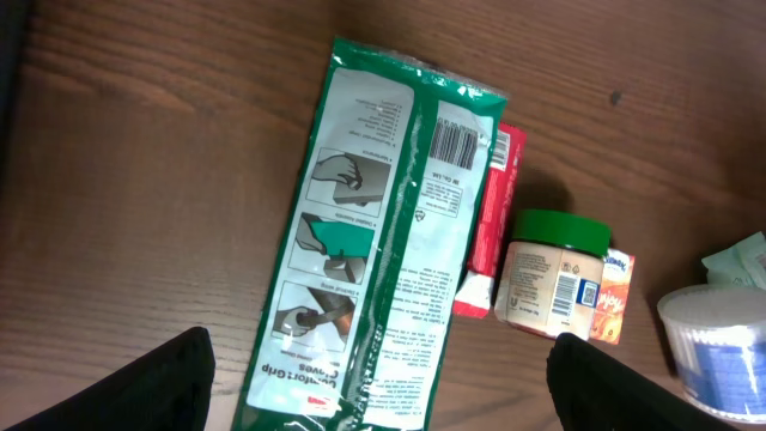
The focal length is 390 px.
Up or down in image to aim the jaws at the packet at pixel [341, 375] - down
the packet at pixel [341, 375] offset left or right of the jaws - left: 1.2 inches
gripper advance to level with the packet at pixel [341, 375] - 4.7 inches
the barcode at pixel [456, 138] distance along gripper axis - 8.5 inches
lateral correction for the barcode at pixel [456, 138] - right
